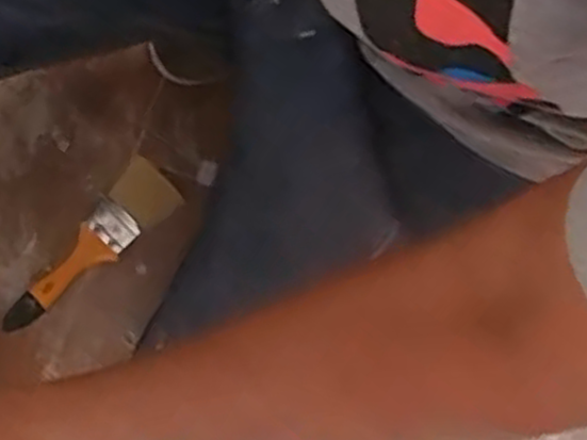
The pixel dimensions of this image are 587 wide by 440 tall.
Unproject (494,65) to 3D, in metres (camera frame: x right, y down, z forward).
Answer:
(0.083, -0.067, 0.371)

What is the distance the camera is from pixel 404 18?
1.237ft

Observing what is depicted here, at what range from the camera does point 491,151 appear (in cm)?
45.5

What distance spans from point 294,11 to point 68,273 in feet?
1.15

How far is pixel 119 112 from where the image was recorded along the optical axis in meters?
0.75

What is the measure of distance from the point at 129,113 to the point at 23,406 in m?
0.39

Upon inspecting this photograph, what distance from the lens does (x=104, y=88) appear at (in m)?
0.75

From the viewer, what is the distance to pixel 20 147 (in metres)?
0.73

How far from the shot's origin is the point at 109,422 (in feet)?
1.24

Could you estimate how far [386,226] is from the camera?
1.504 ft

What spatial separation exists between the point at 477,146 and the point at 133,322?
35.9cm

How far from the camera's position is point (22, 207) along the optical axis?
71.6 centimetres

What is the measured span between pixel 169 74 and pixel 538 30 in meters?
0.45

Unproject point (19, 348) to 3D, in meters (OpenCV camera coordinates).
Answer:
(-0.234, 0.111, 0.672)

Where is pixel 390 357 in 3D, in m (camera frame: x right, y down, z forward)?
(0.034, 0.051, 0.324)

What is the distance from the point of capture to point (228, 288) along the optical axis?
0.50 m
